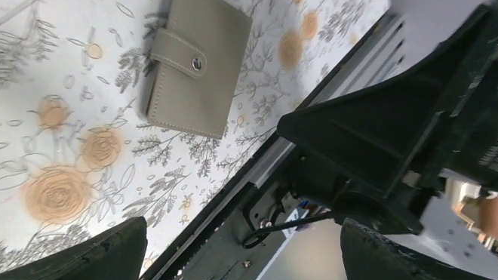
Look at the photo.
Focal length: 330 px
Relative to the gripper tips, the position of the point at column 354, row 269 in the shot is lower.
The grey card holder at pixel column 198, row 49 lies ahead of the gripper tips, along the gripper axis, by 14.9 cm.
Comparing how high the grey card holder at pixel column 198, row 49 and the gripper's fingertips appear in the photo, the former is higher.
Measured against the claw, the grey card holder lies left.
